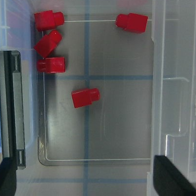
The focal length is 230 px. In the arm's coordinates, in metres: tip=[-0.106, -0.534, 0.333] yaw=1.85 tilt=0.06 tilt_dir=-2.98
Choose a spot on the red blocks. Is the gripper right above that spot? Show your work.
Red blocks: pixel (85, 97)
Going straight down, the gripper lands at: (72, 99)
Gap right in the picture: about 0.026 m
Gap up in the picture: about 0.005 m
Picture right, in the arm's axes = (cos(yaw), sin(yaw)) = (cos(1.85), sin(1.85)) = (-0.276, 0.961)
Picture up, in the arm's axes = (-sin(yaw), cos(yaw)) = (-0.961, -0.276)
Move = gap right * picture right + gap up * picture up = 0.026 * (-0.276, 0.961) + 0.005 * (-0.961, -0.276) = (-0.012, 0.024) m
New position = tip + move = (-0.106, -0.534) + (-0.012, 0.024) = (-0.118, -0.510) m
Length of the move = sqrt((-0.012)^2 + 0.024^2) = 0.027 m
Lined up (within 0.02 m)? 0.027 >= 0.02, so no
